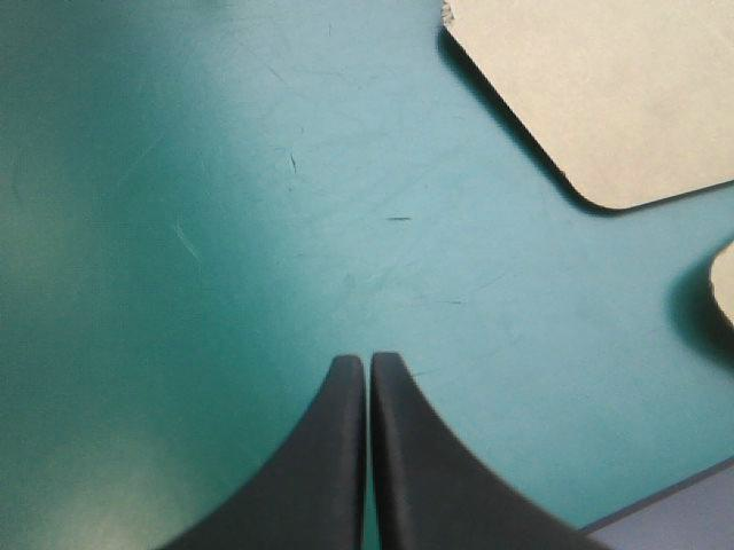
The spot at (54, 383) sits 21.5 centimeters from the camera.
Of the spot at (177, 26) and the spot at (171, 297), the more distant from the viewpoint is the spot at (177, 26).
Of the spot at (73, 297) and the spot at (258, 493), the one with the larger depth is the spot at (73, 297).
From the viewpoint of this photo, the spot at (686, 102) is 25.0 centimeters away.
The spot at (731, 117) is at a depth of 24.7 centimeters.
